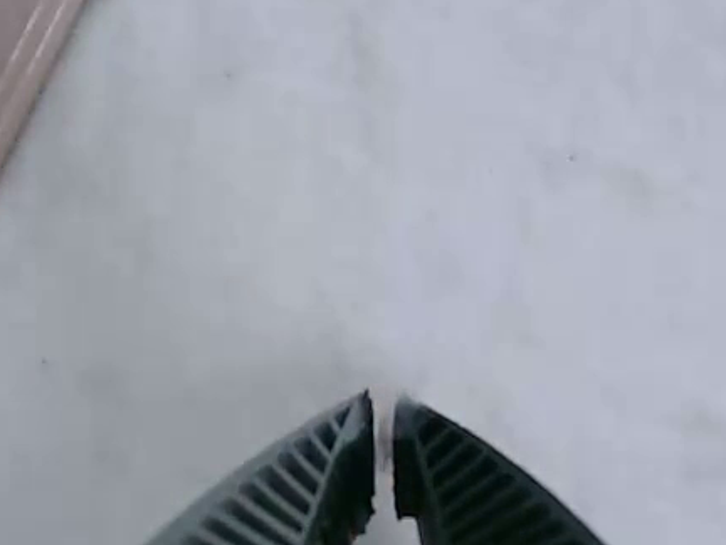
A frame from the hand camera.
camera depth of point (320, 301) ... 179 millimeters.
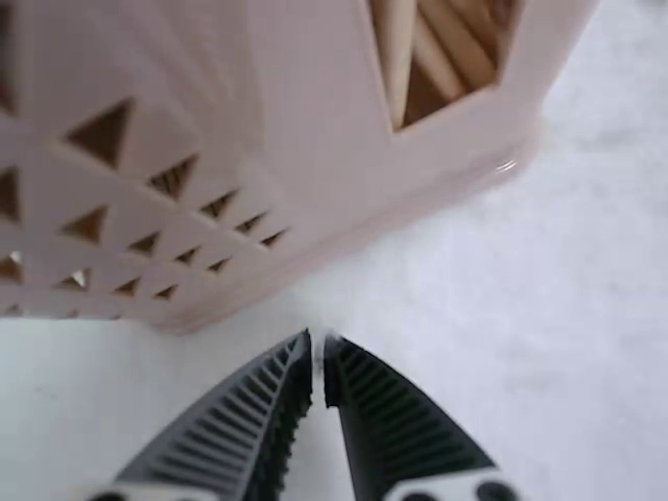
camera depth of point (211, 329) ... 162 millimeters.
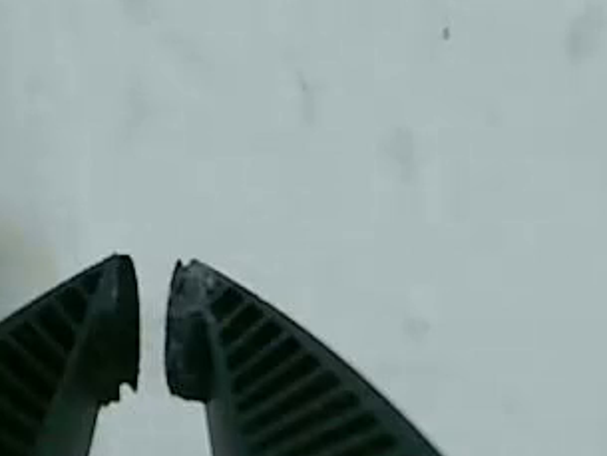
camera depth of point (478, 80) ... 192 millimeters.
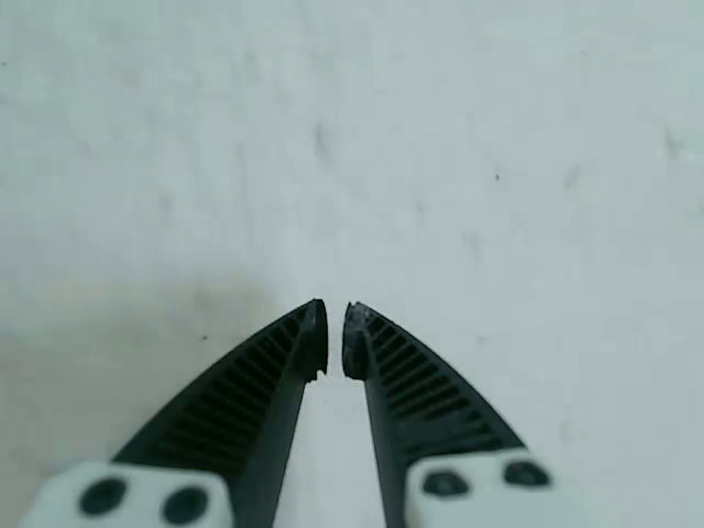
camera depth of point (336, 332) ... 156 millimeters.
